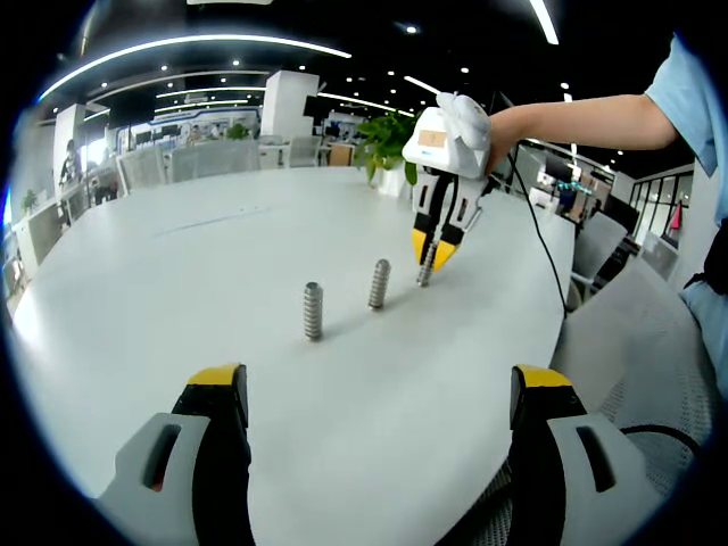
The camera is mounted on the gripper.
The Euclidean distance from the surface at (323, 195) to the surface at (361, 469) measures 65.4 centimeters.
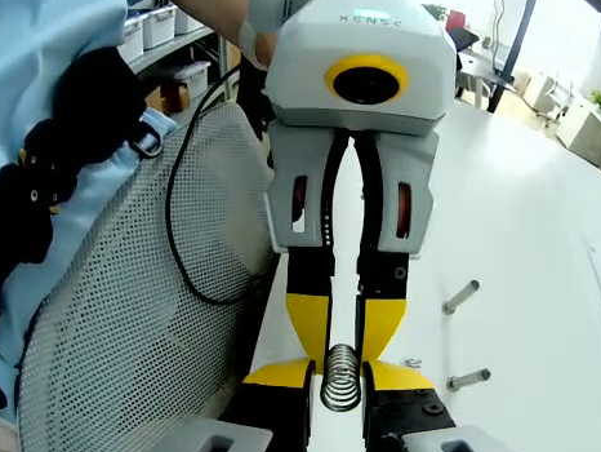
The Euclidean distance from the surface at (259, 14) to the surface at (392, 160) measures 8.8 centimeters.
